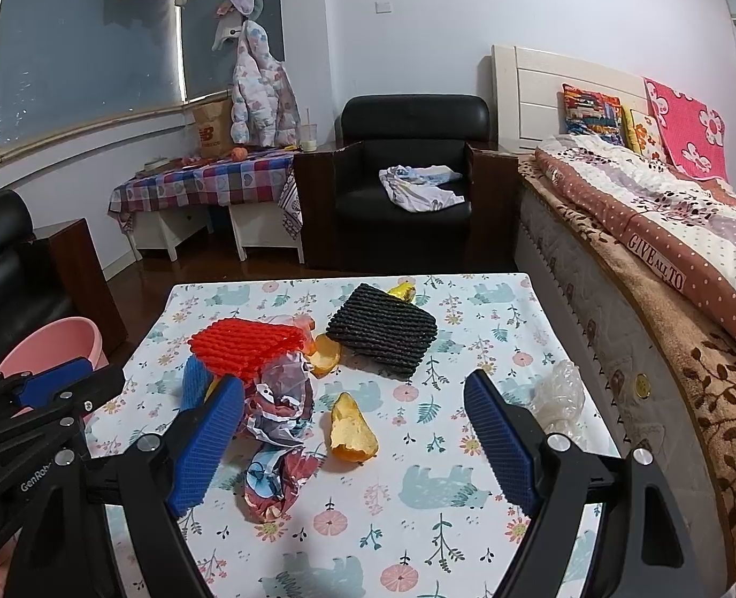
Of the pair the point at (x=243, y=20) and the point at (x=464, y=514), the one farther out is the point at (x=243, y=20).
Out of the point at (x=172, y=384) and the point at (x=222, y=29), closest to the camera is the point at (x=172, y=384).
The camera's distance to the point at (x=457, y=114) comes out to 1482 mm.
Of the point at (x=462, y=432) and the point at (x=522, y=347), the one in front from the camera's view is the point at (x=462, y=432).
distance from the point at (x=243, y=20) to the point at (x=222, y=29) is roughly 139 mm
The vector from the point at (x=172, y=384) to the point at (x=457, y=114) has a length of 1720 mm.
